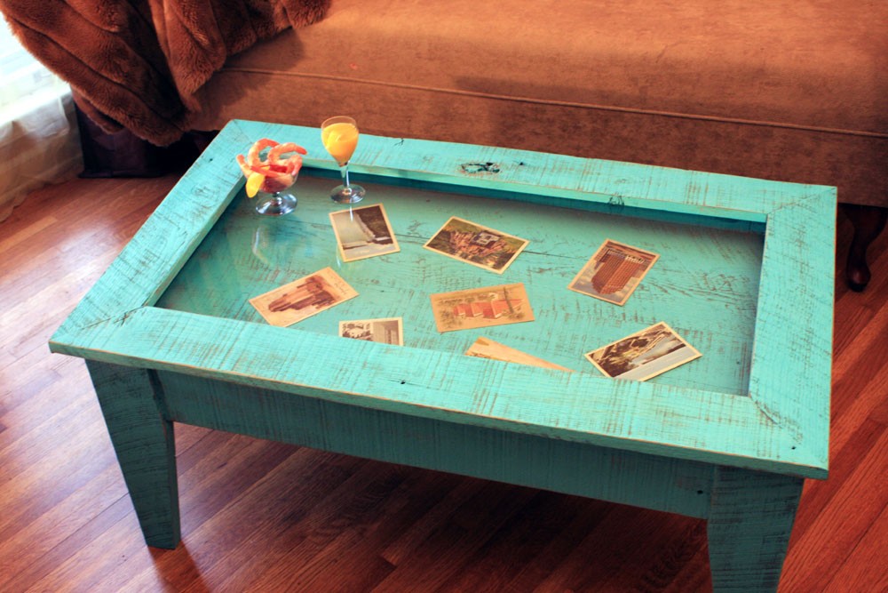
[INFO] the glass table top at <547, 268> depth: 193.6 cm.
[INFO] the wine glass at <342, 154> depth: 204.3 cm.
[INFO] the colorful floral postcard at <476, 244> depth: 197.9 cm.
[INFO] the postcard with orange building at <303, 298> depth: 189.3 cm.
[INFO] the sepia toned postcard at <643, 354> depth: 178.6 cm.
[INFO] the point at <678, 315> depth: 184.7 cm.
